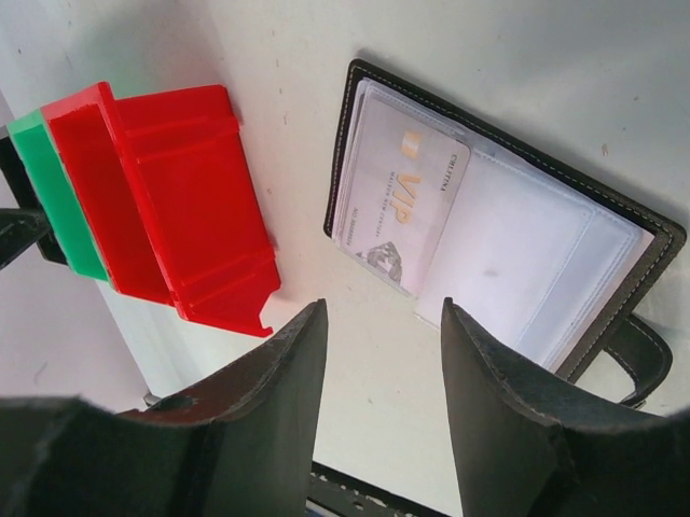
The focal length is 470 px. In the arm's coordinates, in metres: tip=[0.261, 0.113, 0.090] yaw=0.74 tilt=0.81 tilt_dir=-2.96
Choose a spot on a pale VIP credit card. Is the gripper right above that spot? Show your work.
Pale VIP credit card: pixel (408, 161)
Where the gripper would land: (494, 239)
Gap right in the image ≈ -0.046 m
Gap up in the image ≈ 0.024 m
Image right, in the arm's axes = (cos(yaw), sin(yaw)) = (cos(0.74), sin(0.74)) = (0.738, 0.674)
Image up, in the arm's axes = (-sin(yaw), cos(yaw)) = (-0.674, 0.738)
Move = gap right × image right + gap up × image up = -0.046 × (0.738, 0.674) + 0.024 × (-0.674, 0.738) = (-0.050, -0.013) m
New position = tip + move = (0.261, 0.113) + (-0.050, -0.013) = (0.211, 0.100) m
Distance to move = √((-0.050)² + (-0.013)²) = 0.052 m
Lined up (within 0.02 m)? 0.052 ≥ 0.02, so no
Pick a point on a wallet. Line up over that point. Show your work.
Wallet: pixel (468, 218)
Where the gripper would land: (494, 239)
Gap right in the image ≈ -0.014 m
Gap up in the image ≈ 0.006 m
Image right, in the arm's axes = (cos(yaw), sin(yaw)) = (cos(0.74), sin(0.74)) = (0.738, 0.674)
Image up, in the arm's axes = (-sin(yaw), cos(yaw)) = (-0.674, 0.738)
Move = gap right × image right + gap up × image up = -0.014 × (0.738, 0.674) + 0.006 × (-0.674, 0.738) = (-0.014, -0.005) m
New position = tip + move = (0.261, 0.113) + (-0.014, -0.005) = (0.247, 0.108) m
Distance to move = √((-0.014)² + (-0.005)²) = 0.015 m
Lined up before moving (within 0.02 m)? 0.015 < 0.02, so yes
